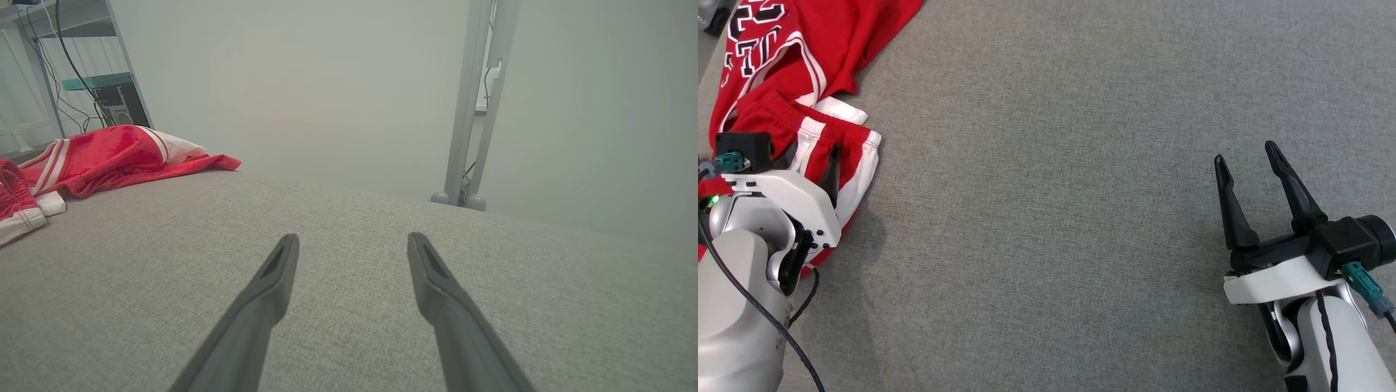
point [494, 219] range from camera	271 mm
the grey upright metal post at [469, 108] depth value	505 mm
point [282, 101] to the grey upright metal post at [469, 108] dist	425 mm
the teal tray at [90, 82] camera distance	1091 mm
